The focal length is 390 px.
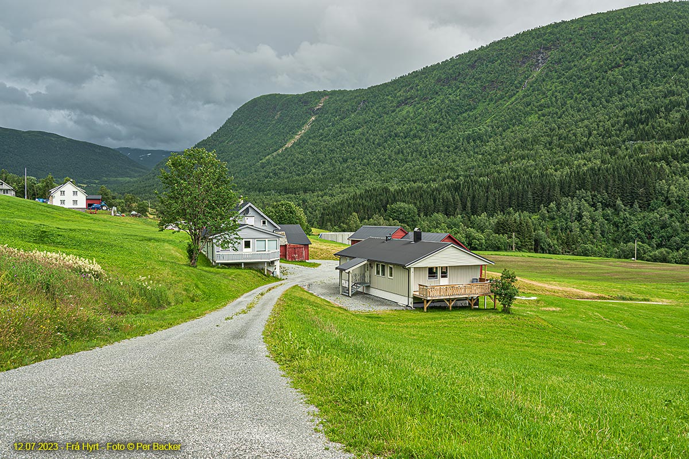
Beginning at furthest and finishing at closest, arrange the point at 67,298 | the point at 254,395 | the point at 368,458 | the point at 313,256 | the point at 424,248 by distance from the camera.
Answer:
1. the point at 313,256
2. the point at 424,248
3. the point at 67,298
4. the point at 254,395
5. the point at 368,458

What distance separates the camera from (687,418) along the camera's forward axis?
810 cm

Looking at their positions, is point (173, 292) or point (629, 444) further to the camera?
point (173, 292)

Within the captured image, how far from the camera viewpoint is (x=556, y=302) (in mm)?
38875

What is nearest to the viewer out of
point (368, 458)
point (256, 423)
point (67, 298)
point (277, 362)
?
point (368, 458)

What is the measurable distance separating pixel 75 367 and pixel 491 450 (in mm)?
9327

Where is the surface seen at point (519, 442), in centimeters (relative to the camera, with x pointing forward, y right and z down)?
(546, 246, 299)

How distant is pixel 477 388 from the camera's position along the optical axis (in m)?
8.17

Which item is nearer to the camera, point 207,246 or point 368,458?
point 368,458

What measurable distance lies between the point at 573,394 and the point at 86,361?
1213 cm

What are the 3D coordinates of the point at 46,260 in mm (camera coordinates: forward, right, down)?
(17125, -13128, 1355)

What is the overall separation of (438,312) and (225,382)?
27.2 metres

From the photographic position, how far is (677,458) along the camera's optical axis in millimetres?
5359

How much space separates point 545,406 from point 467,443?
121 inches

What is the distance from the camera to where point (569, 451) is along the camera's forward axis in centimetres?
516

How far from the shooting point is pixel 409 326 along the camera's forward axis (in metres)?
25.5

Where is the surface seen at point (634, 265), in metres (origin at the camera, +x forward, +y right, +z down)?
(78.81, 58.90, 7.28)

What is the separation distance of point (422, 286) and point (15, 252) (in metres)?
28.0

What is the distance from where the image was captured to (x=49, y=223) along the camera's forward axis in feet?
131

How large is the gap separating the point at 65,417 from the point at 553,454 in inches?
291

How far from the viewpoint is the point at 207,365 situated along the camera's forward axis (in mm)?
9797

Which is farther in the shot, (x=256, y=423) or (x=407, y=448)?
(x=256, y=423)

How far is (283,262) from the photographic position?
64.4 metres
